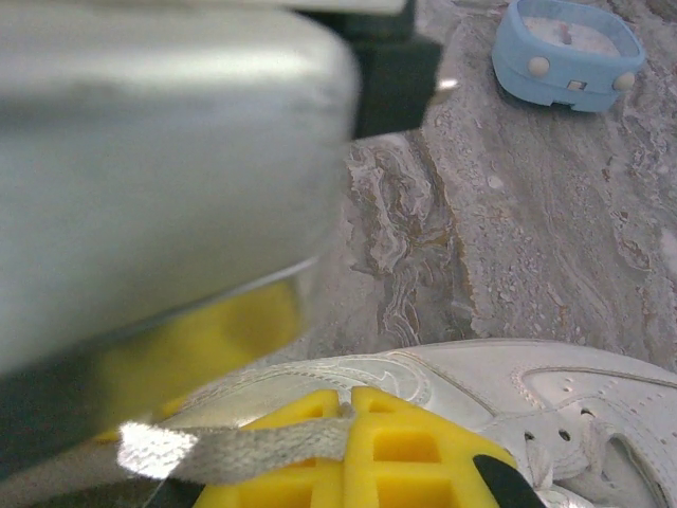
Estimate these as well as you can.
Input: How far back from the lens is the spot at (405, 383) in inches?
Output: 5.3
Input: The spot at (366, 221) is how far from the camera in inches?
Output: 9.8
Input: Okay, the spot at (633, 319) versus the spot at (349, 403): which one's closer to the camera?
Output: spot at (349, 403)
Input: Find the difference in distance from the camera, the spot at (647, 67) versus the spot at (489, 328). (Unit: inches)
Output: 5.1
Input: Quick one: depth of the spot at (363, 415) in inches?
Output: 3.1
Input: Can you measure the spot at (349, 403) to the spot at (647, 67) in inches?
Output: 16.4
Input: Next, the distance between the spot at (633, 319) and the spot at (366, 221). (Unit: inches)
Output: 6.3
